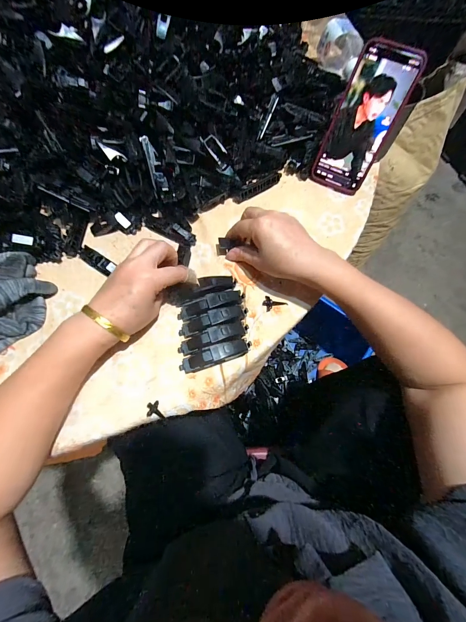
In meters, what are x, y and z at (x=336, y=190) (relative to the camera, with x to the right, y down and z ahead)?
(0.156, -0.182, 0.407)

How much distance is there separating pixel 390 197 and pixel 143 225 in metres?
0.797

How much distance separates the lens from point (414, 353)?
0.290 meters

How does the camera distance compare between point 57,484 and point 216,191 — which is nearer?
point 216,191

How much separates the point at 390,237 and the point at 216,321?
3.969ft

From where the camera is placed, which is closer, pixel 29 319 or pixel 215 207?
pixel 29 319

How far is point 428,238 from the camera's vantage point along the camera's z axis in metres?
1.259

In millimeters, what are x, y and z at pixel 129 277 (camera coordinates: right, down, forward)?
(-103, -33, 271)

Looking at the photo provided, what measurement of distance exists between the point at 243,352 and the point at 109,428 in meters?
0.160

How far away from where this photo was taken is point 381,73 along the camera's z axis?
329 mm

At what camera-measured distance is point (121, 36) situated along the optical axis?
0.329 meters

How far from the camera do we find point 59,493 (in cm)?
88.8

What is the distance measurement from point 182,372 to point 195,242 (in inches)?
6.88

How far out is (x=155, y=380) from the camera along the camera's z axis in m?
0.301

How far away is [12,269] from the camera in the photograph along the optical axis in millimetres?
321

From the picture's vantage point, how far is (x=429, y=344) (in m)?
0.290

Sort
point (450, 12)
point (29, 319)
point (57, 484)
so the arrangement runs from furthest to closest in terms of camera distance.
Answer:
point (450, 12) → point (57, 484) → point (29, 319)

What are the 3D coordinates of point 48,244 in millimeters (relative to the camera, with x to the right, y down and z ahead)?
(-232, -83, 340)

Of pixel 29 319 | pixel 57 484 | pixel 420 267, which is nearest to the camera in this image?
pixel 29 319

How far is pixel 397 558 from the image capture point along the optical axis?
0.205 m

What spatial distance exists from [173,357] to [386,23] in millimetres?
2048

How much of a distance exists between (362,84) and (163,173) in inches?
10.89

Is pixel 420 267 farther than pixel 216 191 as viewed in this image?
Yes
